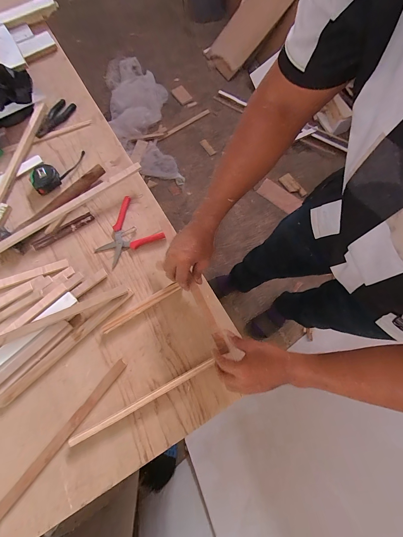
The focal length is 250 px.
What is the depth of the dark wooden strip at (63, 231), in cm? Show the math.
Opposite edges: (33, 248), (92, 215)
Real size ≈ 17.4 cm
Size in the image = sqrt((92 - 33)^2 + (248 - 215)^2) = 68 px
Depth = focal length * real size / size in the image = 250 * 17.4 / 68 = 64.0 cm
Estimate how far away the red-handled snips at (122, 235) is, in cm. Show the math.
Opposite edges: (127, 196), (112, 269)
Real size ≈ 18.9 cm
Size in the image = sqrt((127 - 112)^2 + (269 - 196)^2) = 75 px
Depth = focal length * real size / size in the image = 250 * 18.9 / 75 = 63.0 cm
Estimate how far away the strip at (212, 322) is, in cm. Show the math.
Opposite edges: (190, 286), (239, 360)
Real size ≈ 18.9 cm
Size in the image = sqrt((239 - 190)^2 + (360 - 286)^2) = 89 px
Depth = focal length * real size / size in the image = 250 * 18.9 / 89 = 53.1 cm
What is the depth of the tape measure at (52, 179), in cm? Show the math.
Opposite edges: (32, 186), (85, 151)
Real size ≈ 17.2 cm
Size in the image = sqrt((85 - 32)^2 + (186 - 151)^2) = 64 px
Depth = focal length * real size / size in the image = 250 * 17.2 / 64 = 67.2 cm
